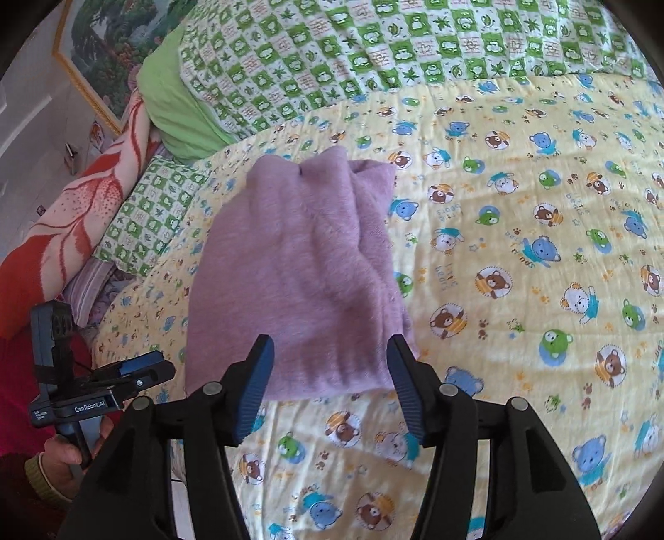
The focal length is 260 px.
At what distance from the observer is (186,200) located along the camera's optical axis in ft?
1.83

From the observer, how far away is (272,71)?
37.3cm

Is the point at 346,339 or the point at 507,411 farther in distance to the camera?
the point at 346,339

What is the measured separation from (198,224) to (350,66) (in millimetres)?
436

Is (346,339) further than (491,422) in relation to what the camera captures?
Yes

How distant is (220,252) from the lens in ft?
0.86

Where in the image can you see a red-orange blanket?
[70,216]

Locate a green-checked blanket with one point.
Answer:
[373, 54]

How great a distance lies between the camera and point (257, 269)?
222mm

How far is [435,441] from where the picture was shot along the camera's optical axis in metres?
0.06

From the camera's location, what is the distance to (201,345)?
8.74 inches

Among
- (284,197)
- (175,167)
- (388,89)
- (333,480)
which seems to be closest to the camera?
(333,480)

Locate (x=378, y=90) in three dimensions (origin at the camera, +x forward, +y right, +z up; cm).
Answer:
(37.1, 8.8, 33.2)

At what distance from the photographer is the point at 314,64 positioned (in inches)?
13.73

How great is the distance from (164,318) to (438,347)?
422 mm

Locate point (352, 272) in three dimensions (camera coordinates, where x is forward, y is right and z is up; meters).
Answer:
(0.172, 0.015, 0.001)

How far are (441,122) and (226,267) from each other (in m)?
0.32

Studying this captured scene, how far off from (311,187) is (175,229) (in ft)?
1.56

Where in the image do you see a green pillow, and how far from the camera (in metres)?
(174,108), 0.475 metres

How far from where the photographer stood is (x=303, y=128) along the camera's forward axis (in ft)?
1.41
